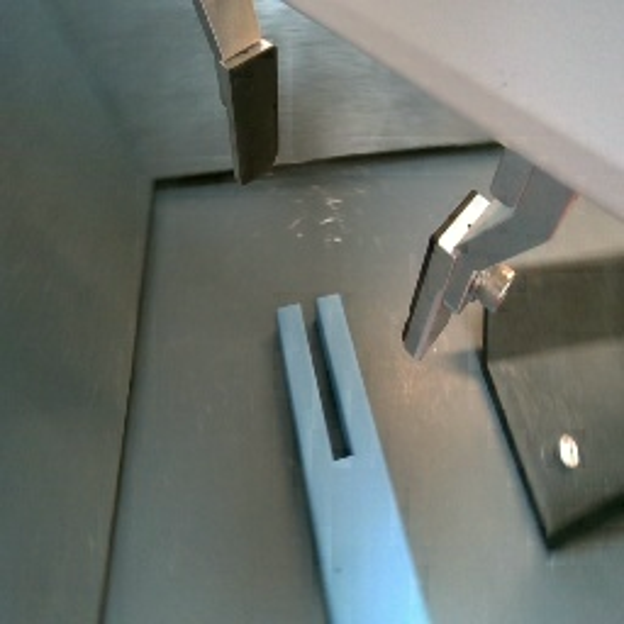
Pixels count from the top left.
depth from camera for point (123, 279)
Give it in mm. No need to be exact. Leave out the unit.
234
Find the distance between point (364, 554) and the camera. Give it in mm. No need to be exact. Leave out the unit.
168
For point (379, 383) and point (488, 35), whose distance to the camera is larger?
point (379, 383)
